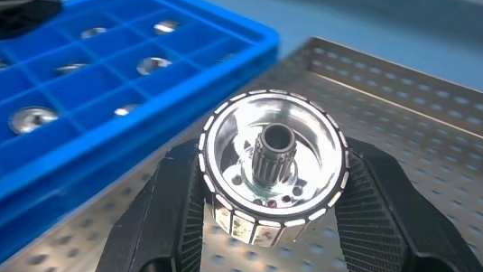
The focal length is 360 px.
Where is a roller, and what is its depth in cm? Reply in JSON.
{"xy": [272, 161], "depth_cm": 7.8}
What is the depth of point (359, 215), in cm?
7.7
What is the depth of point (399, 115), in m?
0.335
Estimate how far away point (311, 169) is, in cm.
8.4
